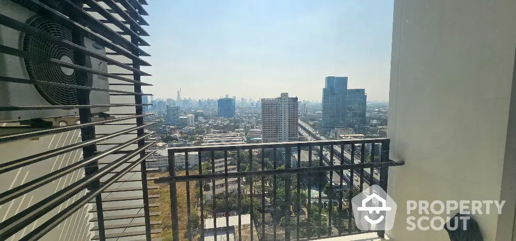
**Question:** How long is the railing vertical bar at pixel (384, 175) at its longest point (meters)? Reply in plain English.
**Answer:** The span of the railing vertical bar at pixel (384, 175) along its longest direction is 0.9 m.

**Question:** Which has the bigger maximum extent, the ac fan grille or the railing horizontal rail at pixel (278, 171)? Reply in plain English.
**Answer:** Judging true size, the larger of the ac fan grille and the railing horizontal rail at pixel (278, 171) is the railing horizontal rail.

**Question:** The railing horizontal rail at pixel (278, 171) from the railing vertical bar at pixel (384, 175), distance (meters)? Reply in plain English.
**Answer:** The estimated distance from the railing vertical bar at pixel (384, 175) to the railing horizontal rail at pixel (278, 171) is 1.1 m.

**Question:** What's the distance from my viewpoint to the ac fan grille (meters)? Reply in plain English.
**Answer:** The ac fan grille lies at roughly 1.2 m from the camera.

